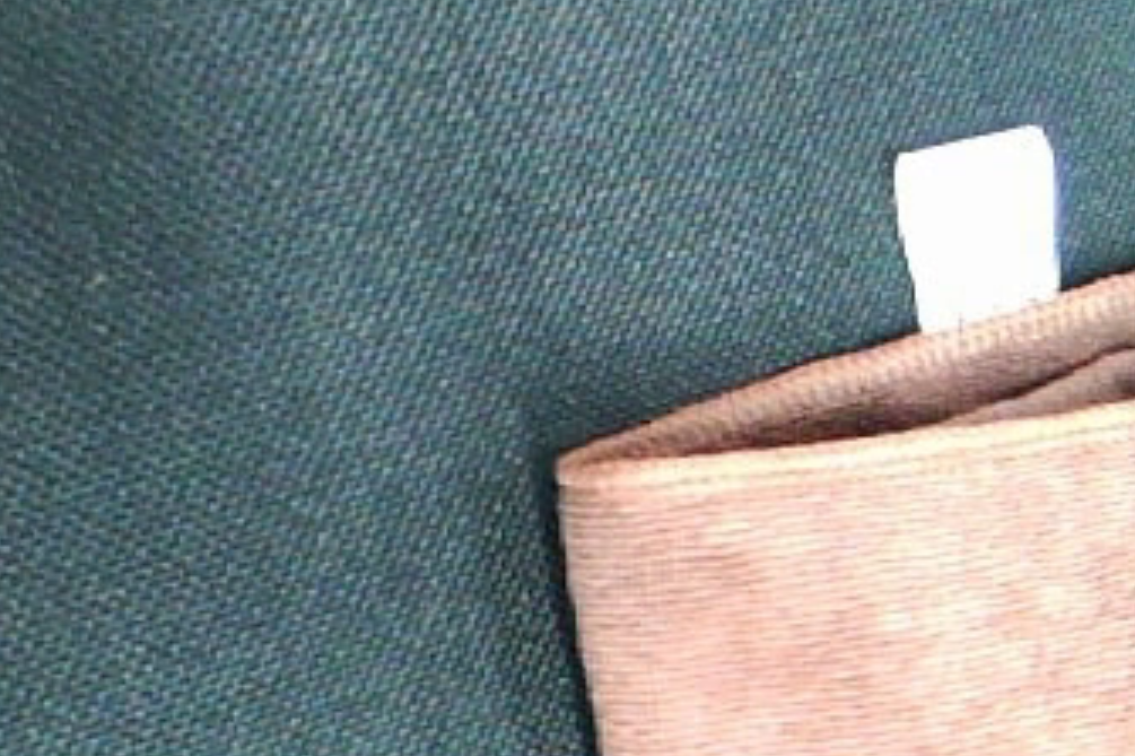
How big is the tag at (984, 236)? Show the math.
Actual span: about 2.7 cm
Edge pixels: (964, 142), (1002, 314)
Apparent span = sqrt((1002 - 964)^2 + (314 - 142)^2) = 176 px
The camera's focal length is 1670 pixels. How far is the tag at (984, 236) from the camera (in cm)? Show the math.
Distance = focal length * actual span / apparent span = 1670 * 2.7 / 176 = 25.6 cm
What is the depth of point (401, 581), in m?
0.228
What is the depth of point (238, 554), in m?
0.220
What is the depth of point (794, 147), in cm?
24.9
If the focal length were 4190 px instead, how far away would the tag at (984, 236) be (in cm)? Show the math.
Distance = focal length * actual span / apparent span = 4190 * 2.7 / 176 = 64.3 cm
